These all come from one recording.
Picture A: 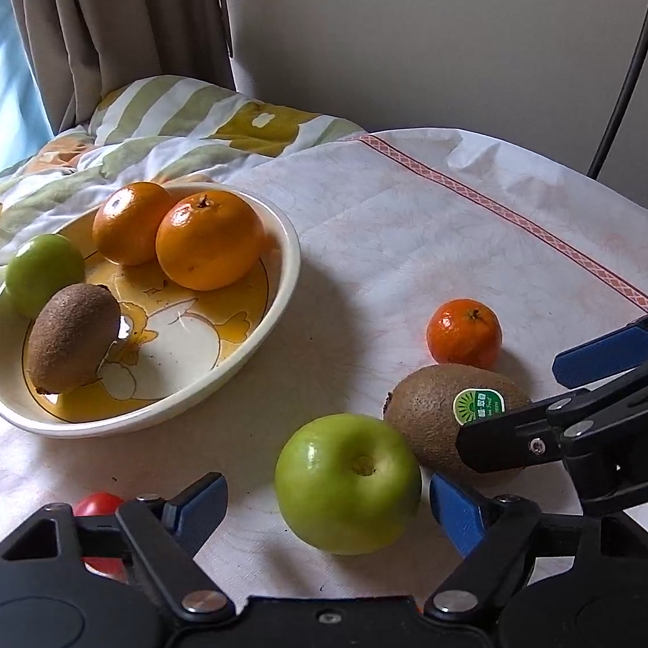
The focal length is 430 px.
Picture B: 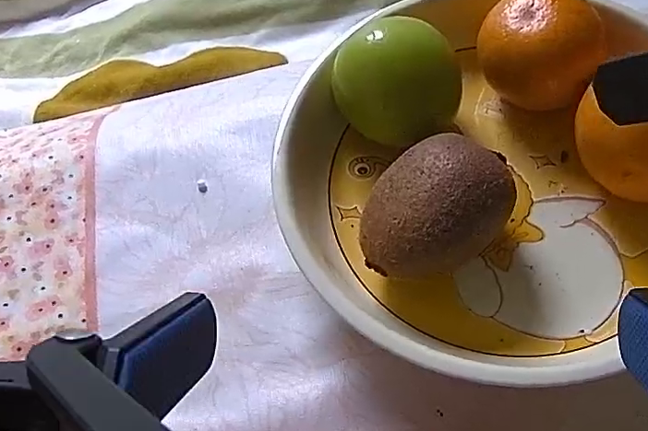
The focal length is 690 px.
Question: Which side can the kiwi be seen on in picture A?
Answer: Left.

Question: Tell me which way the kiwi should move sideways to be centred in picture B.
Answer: Left.

